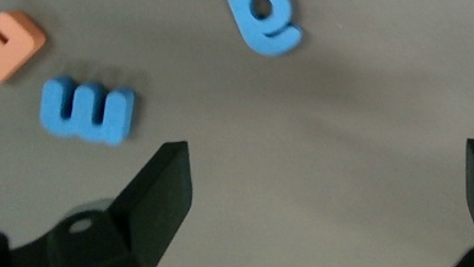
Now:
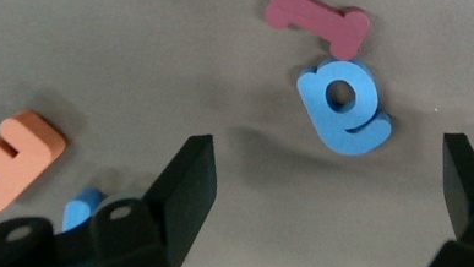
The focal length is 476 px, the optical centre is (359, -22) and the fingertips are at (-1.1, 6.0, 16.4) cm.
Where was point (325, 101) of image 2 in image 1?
[248, 10]
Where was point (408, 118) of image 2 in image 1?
[316, 30]
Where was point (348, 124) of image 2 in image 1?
[266, 29]
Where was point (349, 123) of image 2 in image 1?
[267, 28]
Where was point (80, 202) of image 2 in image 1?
[55, 82]
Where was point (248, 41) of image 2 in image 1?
out of view
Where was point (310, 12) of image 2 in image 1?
out of view
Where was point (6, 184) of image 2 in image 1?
out of view
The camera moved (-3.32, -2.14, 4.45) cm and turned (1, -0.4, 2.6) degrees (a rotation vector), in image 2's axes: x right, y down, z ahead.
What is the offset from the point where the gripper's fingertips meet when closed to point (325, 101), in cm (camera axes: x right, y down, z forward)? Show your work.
Same point in image 1: (248, 10)
Lens distortion: small
With the camera's turn undone = (248, 10) rotated by (-1, 0.4, -2.6) degrees = (253, 23)
Disparity in y = 23 - 101 = -78 px
Pixels from centre = 23 - (-22) = 45 px
Depth = (focal length * move down - pixels from centre * move ahead) / disparity = (476 * (-2.14) - 45 * 4.45) / (-78) = (-1018.64 - 200.25) / (-78) = -1218.89 / (-78) = 15.6 cm
Right of the camera = (x - centre x) * depth / focal length = (325 - 359) * 15.6 / 476 = -1.1 cm
Down from the camera = (y - centre y) * depth / focal length = (101 - (-22)) * 15.6 / 476 = 4.0 cm
From the fingertips = (right, down, depth) - fingertips = (-1.1, 4.0, 15.6) - (-1.1, 6.0, 16.4) = (0.0, -2.0, -0.8) cm
If I closed now, would that point be between the fingertips? no
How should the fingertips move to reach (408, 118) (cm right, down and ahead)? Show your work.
Same point in image 1: (316, 30)
Lens distortion: small
With the camera's turn undone = (316, 30) rotated by (-1, 0.4, -2.6) degrees = (322, 40)
Disparity in x = 322 - 408 = -86 px
Pixels from centre = 322 - 359 = -37 px
Depth = (focal length * move right - pixels from centre * move ahead) / disparity = (476 * (-3.32) - (-37) * 4.45) / (-86) = (-1580.32 - (-164.65)) / (-86) = -1415.67 / (-86) = 16.5 cm
Right of the camera = (x - centre x) * depth / focal length = (408 - 359) * 16.5 / 476 = 1.7 cm
Down from the camera = (y - centre y) * depth / focal length = (118 - (-22)) * 16.5 / 476 = 4.9 cm
From the fingertips = (right, down, depth) - fingertips = (1.7, 4.9, 16.5) - (-1.1, 6.0, 16.4) = (2.8, -1.1, 0.1) cm
If I closed now, would that point be between the fingertips? maybe
